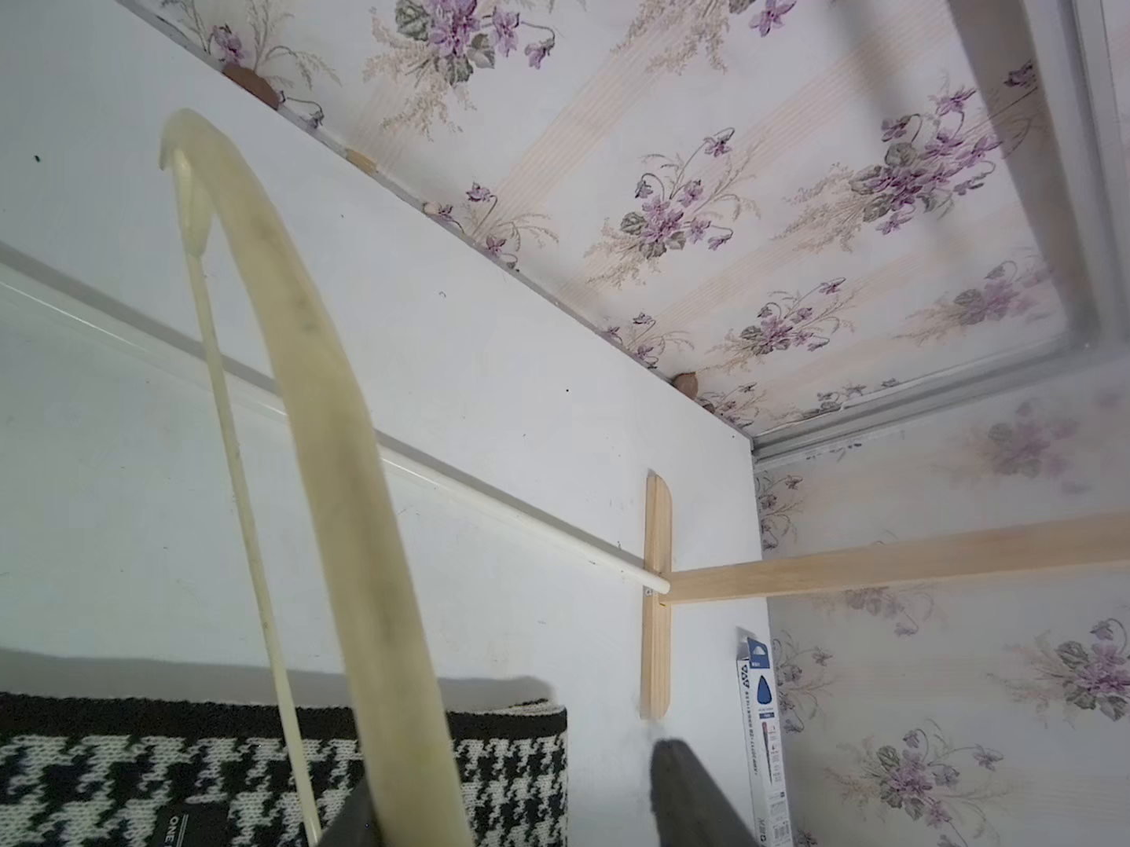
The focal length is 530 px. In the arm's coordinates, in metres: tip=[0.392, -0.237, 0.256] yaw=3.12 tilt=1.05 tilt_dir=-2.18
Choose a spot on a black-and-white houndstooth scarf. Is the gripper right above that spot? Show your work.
Black-and-white houndstooth scarf: pixel (15, 797)
Going straight down, the gripper lands at: (208, 703)
Error right in the image ≈ -0.060 m
Error up in the image ≈ -0.028 m
Image right, in the arm's axes = (cos(yaw), sin(yaw)) = (cos(3.12), sin(3.12)) = (-1.000, 0.022)
Image up, in the arm's axes = (-sin(yaw), cos(yaw)) = (-0.022, -1.000)
Move = error right × image right + error up × image up = -0.060 × (-1.000, 0.022) + (-0.028) × (-0.022, -1.000) = (0.061, 0.027) m
New position = tip + move = (0.392, -0.237) + (0.061, 0.027) = (0.453, -0.210) m
Distance to move = √(0.061² + 0.027²) = 0.067 m
Lined up (within 0.02 m)? 0.067 ≥ 0.02, so no
